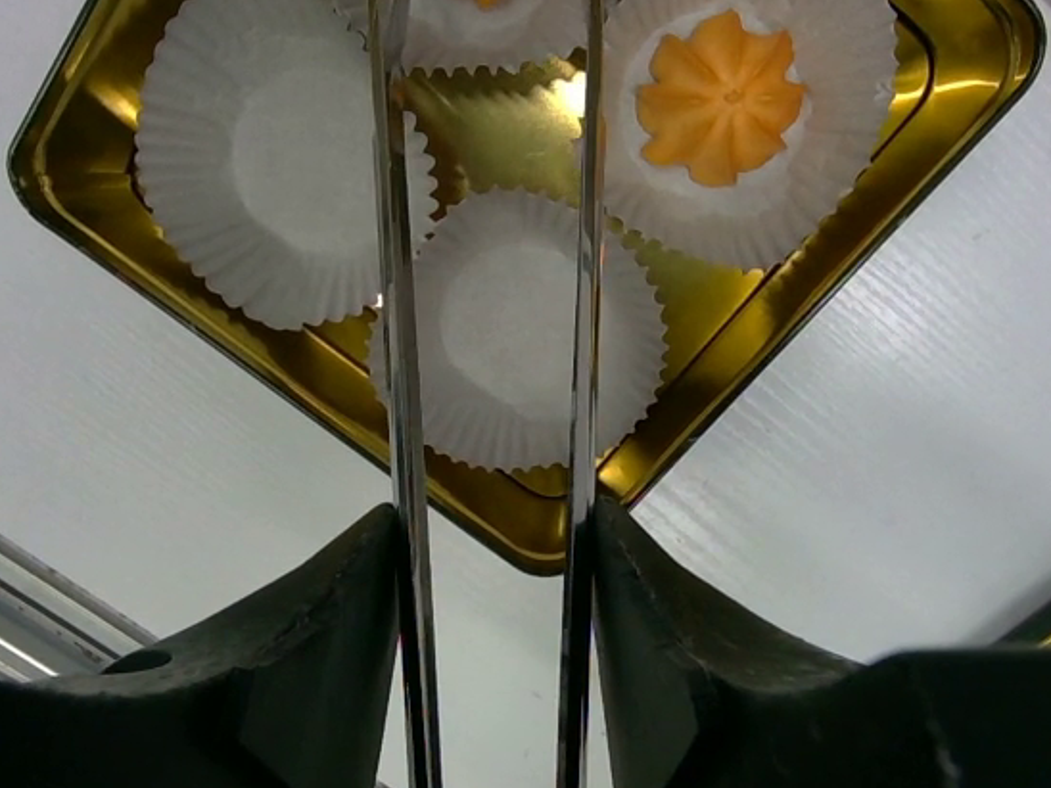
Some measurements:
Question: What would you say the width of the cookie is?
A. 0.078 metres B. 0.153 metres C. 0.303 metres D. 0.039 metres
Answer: D

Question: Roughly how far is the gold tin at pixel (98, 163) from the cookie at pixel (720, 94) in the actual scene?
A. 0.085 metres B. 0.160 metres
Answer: B

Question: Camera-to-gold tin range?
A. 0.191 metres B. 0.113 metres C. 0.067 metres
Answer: A

